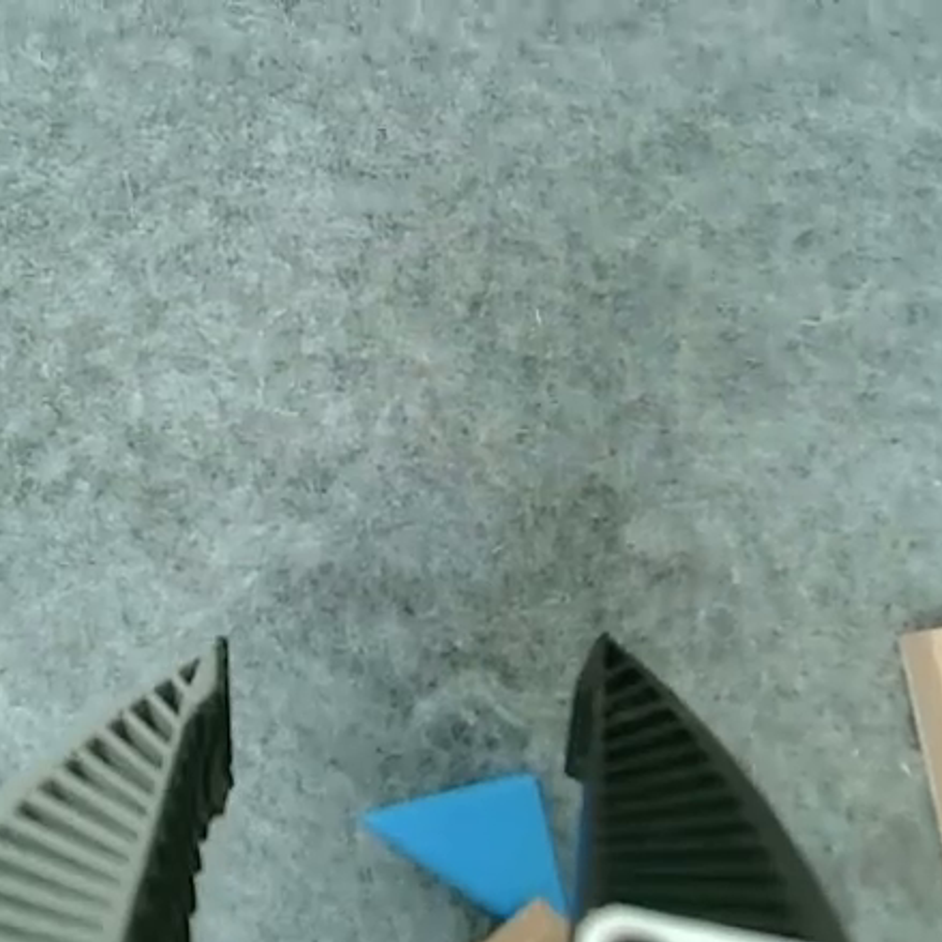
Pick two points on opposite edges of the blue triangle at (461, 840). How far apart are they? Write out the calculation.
Real size ~ 2.0 cm
Edge pixels: (448, 789), (477, 903)
Size in the image = sqrt((477 - 448)**2 + (903 - 789)**2) = 118 px
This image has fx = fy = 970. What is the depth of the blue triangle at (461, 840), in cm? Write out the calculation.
Depth = focal length * real size / size in the image = 970 * 2.0 / 118 = 16.4 cm
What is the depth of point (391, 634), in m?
0.189
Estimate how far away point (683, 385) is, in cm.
20.6
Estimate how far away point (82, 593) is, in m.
0.187
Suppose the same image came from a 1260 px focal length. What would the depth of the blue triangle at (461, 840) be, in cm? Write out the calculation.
Depth = focal length * real size / size in the image = 1260 * 2.0 / 118 = 21.4 cm
